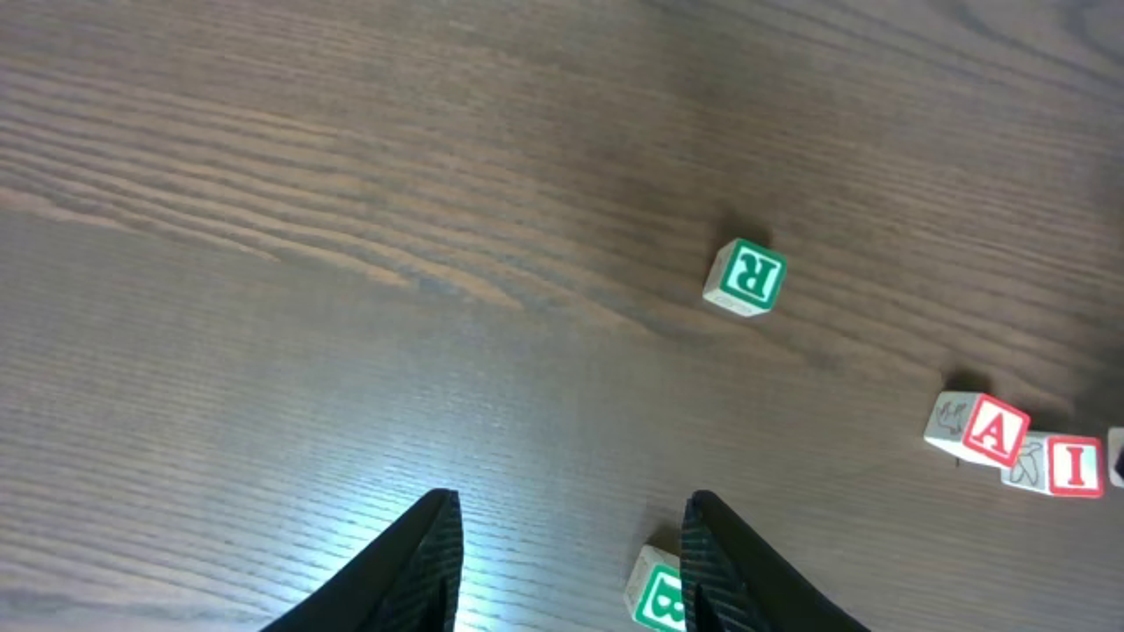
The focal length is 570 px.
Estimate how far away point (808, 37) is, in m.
0.339
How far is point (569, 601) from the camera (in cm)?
29.9
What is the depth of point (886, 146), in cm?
33.4
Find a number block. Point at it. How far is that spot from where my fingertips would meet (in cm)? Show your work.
Where the fingertips would meet: pixel (560, 518), depth ≈ 9.5 cm
Number block: pixel (1056, 471), depth ≈ 28.9 cm
Ahead = object depth - fingertip depth = 28.9 - 9.5 = 19.4 cm
Right of the fingertips ≈ 25.2 cm
Down from the fingertips ≈ 4.6 cm
Straight-line distance = sqrt(ahead^2 + right^2 + down^2) = sqrt(19.4^2 + 25.2^2 + 4.6^2) = 32.1 cm
